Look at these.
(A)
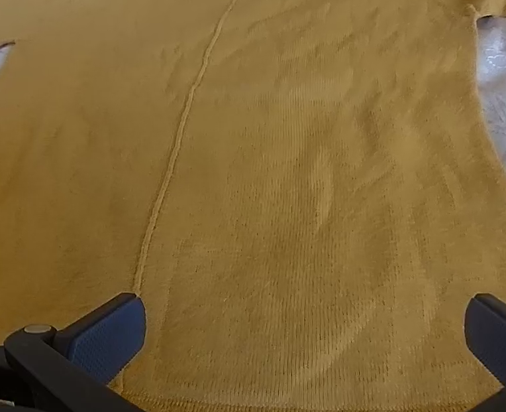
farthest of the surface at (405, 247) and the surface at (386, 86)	surface at (386, 86)
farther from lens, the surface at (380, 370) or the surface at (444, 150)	surface at (444, 150)
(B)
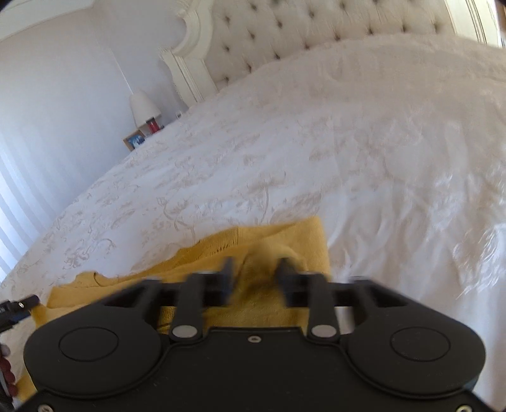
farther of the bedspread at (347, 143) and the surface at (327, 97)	surface at (327, 97)
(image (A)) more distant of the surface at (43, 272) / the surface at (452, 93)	surface at (452, 93)
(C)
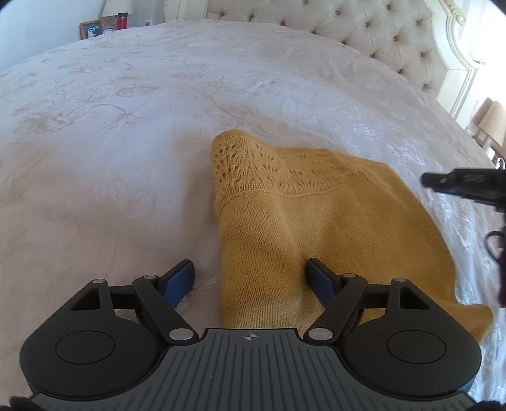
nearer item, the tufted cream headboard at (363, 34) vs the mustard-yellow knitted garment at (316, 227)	mustard-yellow knitted garment
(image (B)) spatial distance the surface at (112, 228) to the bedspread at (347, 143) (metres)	0.420
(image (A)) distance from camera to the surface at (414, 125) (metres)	0.269
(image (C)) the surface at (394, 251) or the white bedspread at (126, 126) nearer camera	surface at (394, 251)
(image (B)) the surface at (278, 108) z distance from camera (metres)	0.554
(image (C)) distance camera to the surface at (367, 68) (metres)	0.631
